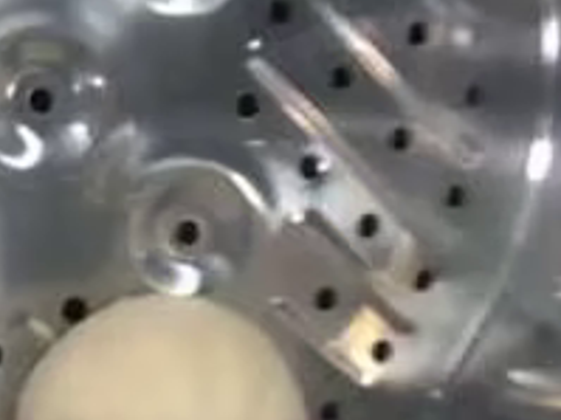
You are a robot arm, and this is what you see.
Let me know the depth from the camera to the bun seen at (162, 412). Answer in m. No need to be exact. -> 0.23 meters
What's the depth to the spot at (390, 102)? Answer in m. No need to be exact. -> 0.25 meters
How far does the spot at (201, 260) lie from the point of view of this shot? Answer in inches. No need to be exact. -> 9 inches
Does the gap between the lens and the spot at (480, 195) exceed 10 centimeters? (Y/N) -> Y
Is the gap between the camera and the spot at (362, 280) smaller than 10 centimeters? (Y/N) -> N
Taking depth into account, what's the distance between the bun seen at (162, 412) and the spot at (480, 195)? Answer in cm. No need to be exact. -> 11 centimeters
